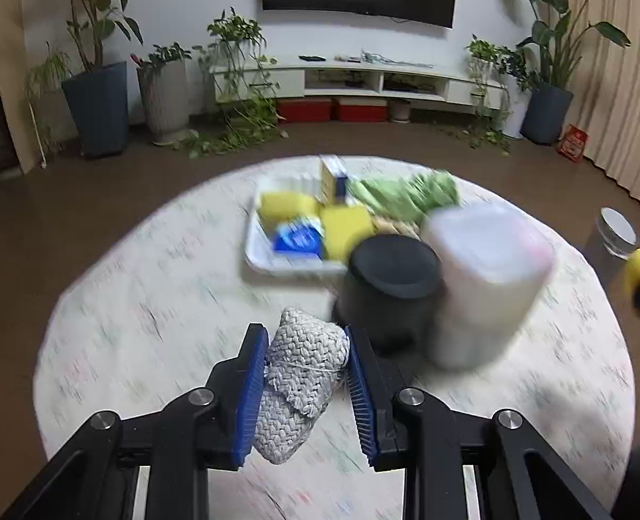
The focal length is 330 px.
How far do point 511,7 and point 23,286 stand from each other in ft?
11.44

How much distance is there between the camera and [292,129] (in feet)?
6.17

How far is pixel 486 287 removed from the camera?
0.21 m

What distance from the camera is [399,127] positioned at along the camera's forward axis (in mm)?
2024

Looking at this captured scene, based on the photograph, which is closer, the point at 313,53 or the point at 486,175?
the point at 486,175

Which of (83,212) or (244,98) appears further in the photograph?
(244,98)

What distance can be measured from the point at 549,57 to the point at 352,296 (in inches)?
113.63

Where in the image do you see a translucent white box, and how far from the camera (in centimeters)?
[486,277], 20.6 centimeters

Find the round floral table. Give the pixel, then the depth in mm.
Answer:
[146, 294], 321 mm

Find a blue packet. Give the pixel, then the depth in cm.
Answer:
(299, 240), 35.8 cm

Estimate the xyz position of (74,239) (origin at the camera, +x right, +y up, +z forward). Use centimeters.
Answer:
(-100.7, 7.5, 108.5)

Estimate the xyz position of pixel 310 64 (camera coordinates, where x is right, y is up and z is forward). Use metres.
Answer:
(-0.045, 1.106, 1.644)

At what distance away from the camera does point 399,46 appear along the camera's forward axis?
188.9cm

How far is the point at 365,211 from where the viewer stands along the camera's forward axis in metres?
0.37

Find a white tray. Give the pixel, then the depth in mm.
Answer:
[277, 267], 323 mm

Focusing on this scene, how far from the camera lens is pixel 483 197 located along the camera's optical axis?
52.2 cm

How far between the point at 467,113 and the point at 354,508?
2576mm

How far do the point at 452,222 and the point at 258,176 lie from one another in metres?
0.36

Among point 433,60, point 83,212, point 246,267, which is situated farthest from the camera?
point 433,60

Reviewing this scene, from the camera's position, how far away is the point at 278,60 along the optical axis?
1646mm

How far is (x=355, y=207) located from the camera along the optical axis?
38.0cm

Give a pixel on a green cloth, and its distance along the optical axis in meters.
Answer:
(409, 192), 0.379 meters

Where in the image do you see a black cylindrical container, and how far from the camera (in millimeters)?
[390, 294], 200 millimeters
